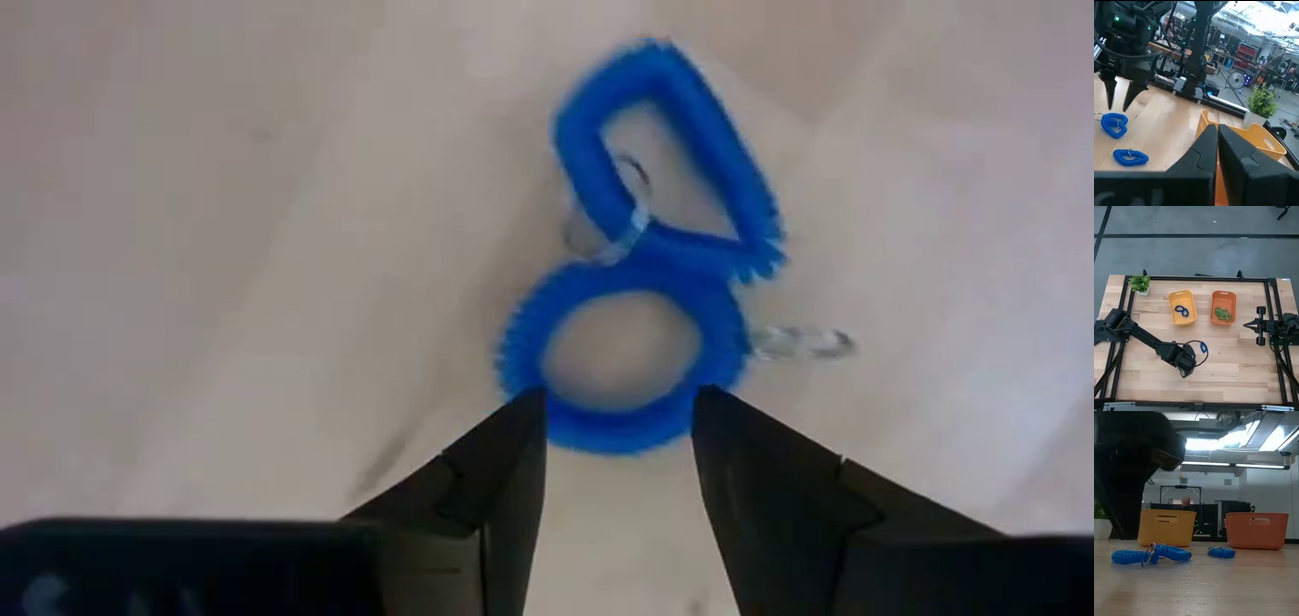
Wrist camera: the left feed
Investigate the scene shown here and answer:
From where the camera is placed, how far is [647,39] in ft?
0.407

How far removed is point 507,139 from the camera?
12.7cm

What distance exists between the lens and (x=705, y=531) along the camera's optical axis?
143mm

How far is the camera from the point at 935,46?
126 millimetres

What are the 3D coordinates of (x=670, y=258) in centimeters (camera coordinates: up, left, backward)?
(1.2, -2.5, -11.7)

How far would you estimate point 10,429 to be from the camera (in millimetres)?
135

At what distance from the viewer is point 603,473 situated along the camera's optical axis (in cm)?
14.0

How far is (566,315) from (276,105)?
82mm

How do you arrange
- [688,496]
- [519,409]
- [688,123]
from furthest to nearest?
1. [688,496]
2. [688,123]
3. [519,409]

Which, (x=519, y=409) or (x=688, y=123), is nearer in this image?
(x=519, y=409)

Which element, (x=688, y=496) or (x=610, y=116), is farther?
(x=688, y=496)

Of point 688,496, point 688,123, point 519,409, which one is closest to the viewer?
point 519,409

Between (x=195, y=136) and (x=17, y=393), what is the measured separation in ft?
0.255

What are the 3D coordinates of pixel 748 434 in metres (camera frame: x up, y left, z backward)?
(-0.017, -0.029, -0.081)

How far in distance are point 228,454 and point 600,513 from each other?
95mm

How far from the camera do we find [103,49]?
12.2 centimetres

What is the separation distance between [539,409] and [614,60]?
0.253 feet

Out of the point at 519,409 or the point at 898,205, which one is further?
the point at 898,205

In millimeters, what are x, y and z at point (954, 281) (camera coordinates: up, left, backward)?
(8, -99, -135)

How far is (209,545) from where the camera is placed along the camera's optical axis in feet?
0.116

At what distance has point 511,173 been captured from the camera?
12.8 cm

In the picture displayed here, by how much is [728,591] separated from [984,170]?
0.401 feet

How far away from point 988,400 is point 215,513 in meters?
0.199
